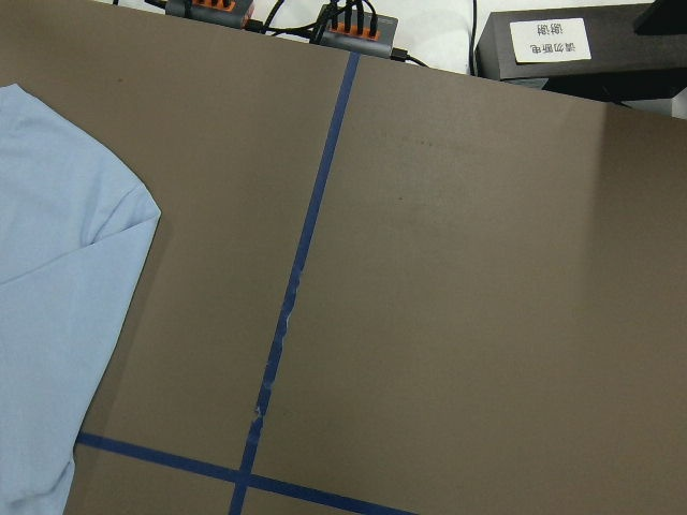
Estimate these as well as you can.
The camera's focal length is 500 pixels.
So how far away from us is the surface at x=586, y=209 in this picture?
[A] 356 centimetres [B] 179 centimetres [C] 90 centimetres [D] 45 centimetres

[D] 45 centimetres

How far would I have to move to get from the surface at x=194, y=160 to the surface at x=305, y=52 in a straight line?
[A] 2 centimetres [B] 15 centimetres [C] 3 centimetres [D] 7 centimetres

[B] 15 centimetres

Estimate the camera's range to the surface at x=251, y=494.
[A] 89 centimetres [B] 132 centimetres [C] 41 centimetres [D] 60 centimetres

[C] 41 centimetres

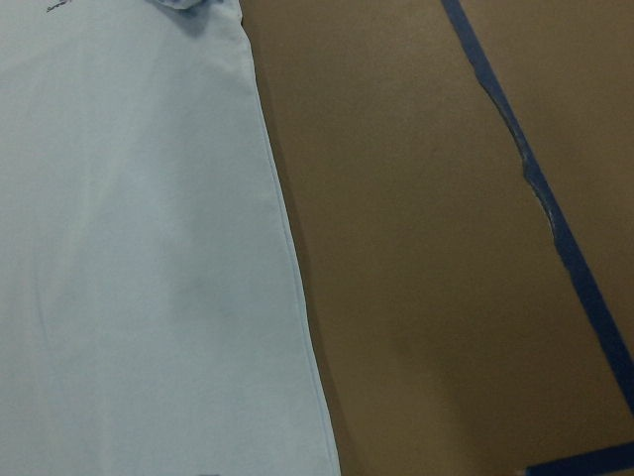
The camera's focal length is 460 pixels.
So how far away from us is the surface at x=512, y=421 in this picture?
[A] 6 centimetres [B] 3 centimetres [C] 22 centimetres [D] 11 centimetres

[C] 22 centimetres

How far would I have to move to get from the surface at x=50, y=432 to the surface at x=3, y=67 in a straight line?
[A] 148 centimetres [B] 54 centimetres [C] 32 centimetres [D] 89 centimetres

[C] 32 centimetres

Estimate the camera's range to the surface at x=546, y=275.
[A] 5 centimetres [B] 3 centimetres [C] 11 centimetres [D] 24 centimetres

[D] 24 centimetres

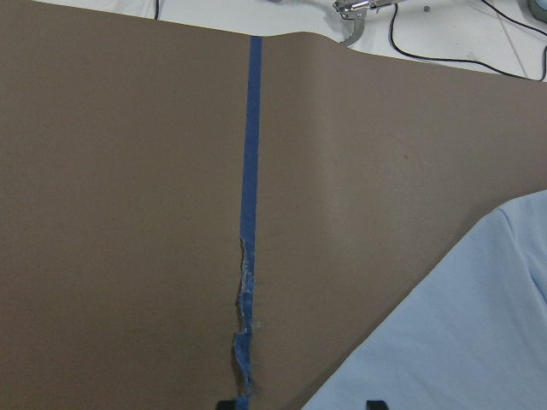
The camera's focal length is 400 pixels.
So how far away from us is the surface at x=286, y=387 in this picture?
[A] 11 centimetres [B] 21 centimetres [C] 71 centimetres [D] 39 centimetres

[B] 21 centimetres

How far would I have to move to get from the surface at x=509, y=29 to the surface at x=332, y=152 in a straight line?
[A] 38 centimetres [B] 54 centimetres [C] 77 centimetres [D] 109 centimetres

[B] 54 centimetres

Estimate the camera's range to the surface at x=332, y=152.
[A] 30 centimetres [B] 14 centimetres

[A] 30 centimetres

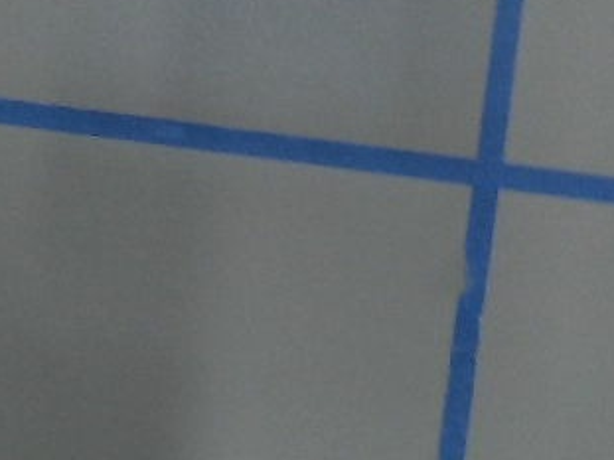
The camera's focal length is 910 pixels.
So how far away from us is the surface at x=565, y=243 in this picture?
[A] 24 centimetres [B] 36 centimetres [C] 16 centimetres

[B] 36 centimetres

How far would I have to move to get from the surface at x=482, y=453 to the surface at x=182, y=370 in a straight line?
[A] 12 centimetres [B] 19 centimetres

[A] 12 centimetres

Estimate the camera's range to the surface at x=40, y=287.
[A] 67 centimetres [B] 133 centimetres [C] 34 centimetres

[C] 34 centimetres

